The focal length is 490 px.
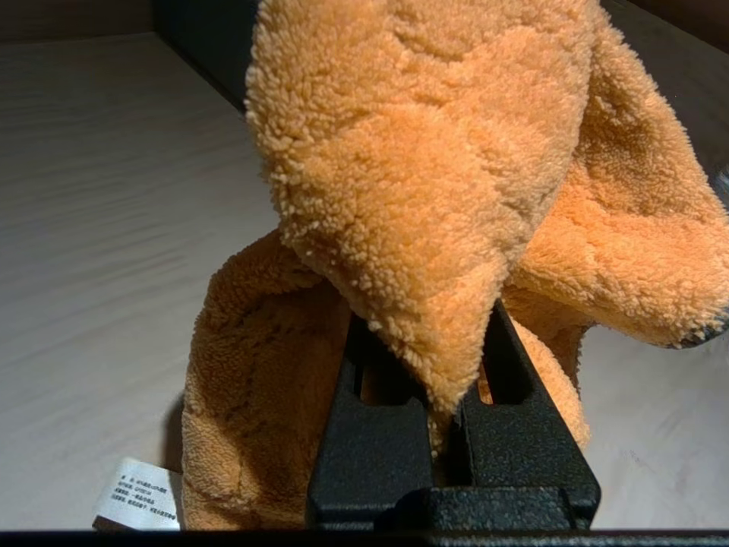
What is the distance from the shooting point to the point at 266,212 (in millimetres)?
324

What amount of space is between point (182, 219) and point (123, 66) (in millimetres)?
187

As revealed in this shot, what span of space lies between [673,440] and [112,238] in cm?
34.2

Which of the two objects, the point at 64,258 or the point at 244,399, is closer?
the point at 244,399

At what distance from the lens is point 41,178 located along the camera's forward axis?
0.304m

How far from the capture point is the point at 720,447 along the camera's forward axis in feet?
0.904

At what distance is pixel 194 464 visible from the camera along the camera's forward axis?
0.136m

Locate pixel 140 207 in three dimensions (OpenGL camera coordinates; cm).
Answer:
(-13.6, 4.0, -30.4)

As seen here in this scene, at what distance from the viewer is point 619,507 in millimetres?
238

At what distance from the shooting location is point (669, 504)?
24.4 cm

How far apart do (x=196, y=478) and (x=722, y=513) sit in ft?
0.886

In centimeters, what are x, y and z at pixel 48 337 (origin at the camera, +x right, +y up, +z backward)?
(-15.0, -3.1, -23.7)

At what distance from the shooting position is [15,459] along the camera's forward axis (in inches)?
7.91

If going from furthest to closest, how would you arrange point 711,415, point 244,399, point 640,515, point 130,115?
point 130,115 → point 711,415 → point 640,515 → point 244,399

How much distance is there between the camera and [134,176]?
1.054 ft

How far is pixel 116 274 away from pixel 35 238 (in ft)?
0.169

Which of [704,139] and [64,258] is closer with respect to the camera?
[64,258]

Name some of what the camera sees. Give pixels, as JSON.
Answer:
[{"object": "cloth", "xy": [421, 198]}]
